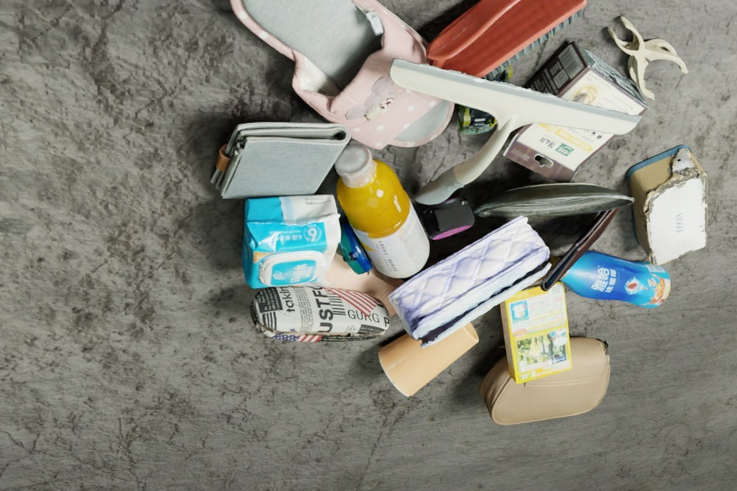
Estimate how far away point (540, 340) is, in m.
1.142
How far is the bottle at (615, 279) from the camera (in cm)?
114.2
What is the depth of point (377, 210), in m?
0.843
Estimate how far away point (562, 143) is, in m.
0.848
